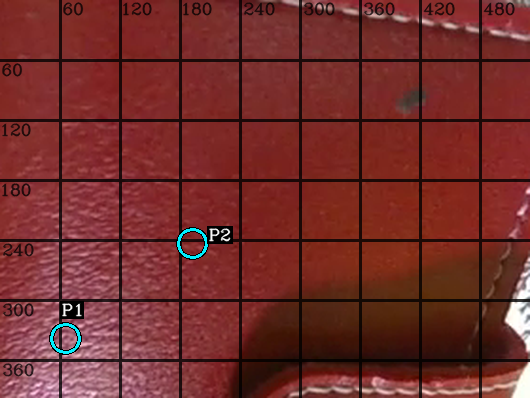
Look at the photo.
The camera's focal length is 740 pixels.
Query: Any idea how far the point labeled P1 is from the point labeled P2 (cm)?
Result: 1.7 centimeters.
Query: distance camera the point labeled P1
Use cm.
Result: 7.9 centimeters.
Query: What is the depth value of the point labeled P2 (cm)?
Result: 7.8 centimeters.
